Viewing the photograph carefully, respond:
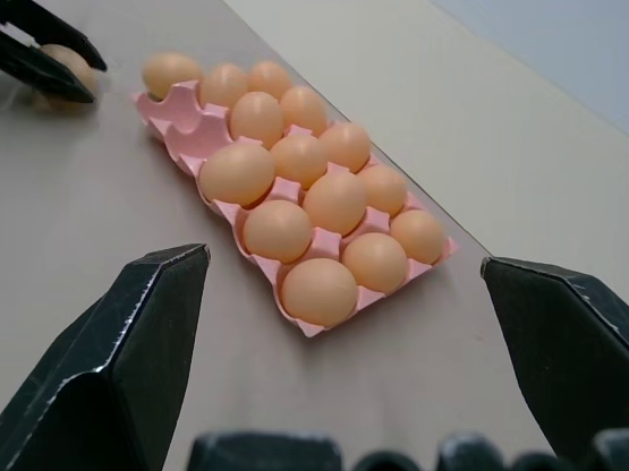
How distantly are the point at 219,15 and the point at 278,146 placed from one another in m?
0.29

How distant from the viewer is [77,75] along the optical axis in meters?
0.33

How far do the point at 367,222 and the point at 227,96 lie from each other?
0.486ft

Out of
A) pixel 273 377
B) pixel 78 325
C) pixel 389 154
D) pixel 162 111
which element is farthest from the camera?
pixel 389 154

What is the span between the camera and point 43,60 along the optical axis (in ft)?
0.99

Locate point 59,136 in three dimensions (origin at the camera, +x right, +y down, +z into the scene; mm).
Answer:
(-182, -71, 318)

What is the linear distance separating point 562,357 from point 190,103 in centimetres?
33.0

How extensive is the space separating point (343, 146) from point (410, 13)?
480mm

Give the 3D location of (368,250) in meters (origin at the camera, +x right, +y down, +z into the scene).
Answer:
(0.032, 0.009, 0.267)

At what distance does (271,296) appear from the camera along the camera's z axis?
0.919ft

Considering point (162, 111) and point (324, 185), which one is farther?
point (162, 111)

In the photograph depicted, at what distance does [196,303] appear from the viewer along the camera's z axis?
95 millimetres

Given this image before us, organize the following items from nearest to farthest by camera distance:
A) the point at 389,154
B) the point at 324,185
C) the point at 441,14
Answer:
1. the point at 324,185
2. the point at 389,154
3. the point at 441,14

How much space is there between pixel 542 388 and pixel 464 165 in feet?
1.26

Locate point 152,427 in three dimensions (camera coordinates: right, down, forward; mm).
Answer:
(-24, 29, 67)

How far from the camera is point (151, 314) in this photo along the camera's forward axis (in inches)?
2.64

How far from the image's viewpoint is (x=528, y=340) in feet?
0.27

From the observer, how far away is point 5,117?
12.44 inches

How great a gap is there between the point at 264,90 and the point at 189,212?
0.12 meters

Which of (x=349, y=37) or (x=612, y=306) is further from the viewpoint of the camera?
(x=349, y=37)

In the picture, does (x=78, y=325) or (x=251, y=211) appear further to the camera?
(x=251, y=211)

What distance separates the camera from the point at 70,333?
0.06 meters

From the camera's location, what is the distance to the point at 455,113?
1.665 feet
